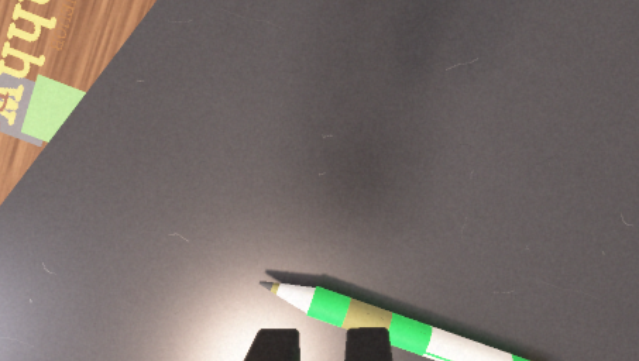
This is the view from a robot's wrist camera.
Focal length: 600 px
1. How far off is the marker at (422, 339) from whoever took this picture?
[a] 10.6 inches
[b] 15.9 inches
a
2. In this image, is the point at (435, 264) over 8 inches away from the camera?
[a] No
[b] Yes
b
3. Need depth of the point at (504, 250) from the camera.
[a] 7.4 inches
[b] 10.9 inches
[c] 5.0 inches
b
4. How far away does the point at (381, 76) sit from the point where this was shot?
[a] 10.8 inches
[b] 5.0 inches
[c] 7.4 inches
a
5. The point at (271, 203) is less than 5.2 inches from camera, true?
[a] Yes
[b] No
b
6. Is the point at (425, 282) more distant from the camera than 5 inches?
[a] No
[b] Yes
b
